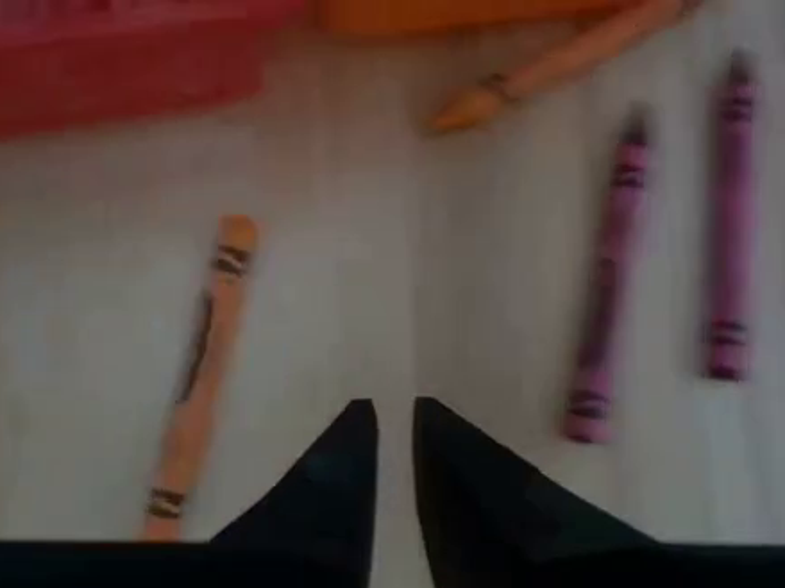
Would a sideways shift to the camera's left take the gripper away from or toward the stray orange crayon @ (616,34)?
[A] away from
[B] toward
A

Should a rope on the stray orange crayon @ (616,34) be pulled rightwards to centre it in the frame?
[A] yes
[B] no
B

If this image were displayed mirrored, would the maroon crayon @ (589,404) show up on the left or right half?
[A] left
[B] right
A

